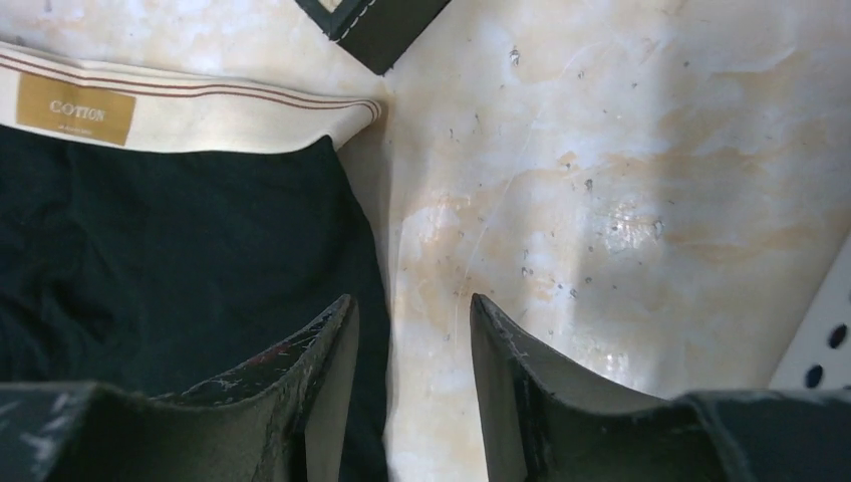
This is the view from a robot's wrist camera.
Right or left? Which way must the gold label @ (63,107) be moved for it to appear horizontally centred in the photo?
right
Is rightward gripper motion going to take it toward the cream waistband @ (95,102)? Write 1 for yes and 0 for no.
0
